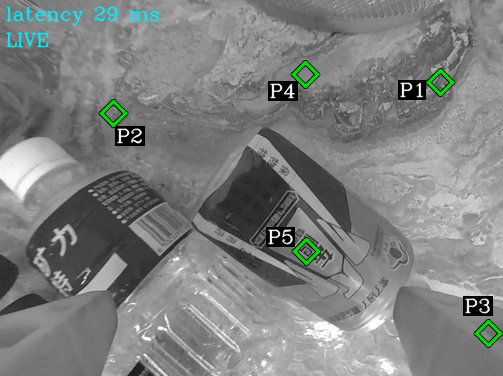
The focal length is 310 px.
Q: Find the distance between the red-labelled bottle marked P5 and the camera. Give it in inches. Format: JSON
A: {"value_in": 5.0}
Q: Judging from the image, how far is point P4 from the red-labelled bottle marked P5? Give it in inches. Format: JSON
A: {"value_in": 4.4}
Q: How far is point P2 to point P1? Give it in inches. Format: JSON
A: {"value_in": 7.8}
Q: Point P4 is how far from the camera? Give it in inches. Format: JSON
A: {"value_in": 7.2}
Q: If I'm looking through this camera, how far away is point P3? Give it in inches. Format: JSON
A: {"value_in": 2.6}
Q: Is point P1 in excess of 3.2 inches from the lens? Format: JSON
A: {"value": true}
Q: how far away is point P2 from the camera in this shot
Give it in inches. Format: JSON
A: {"value_in": 7.3}
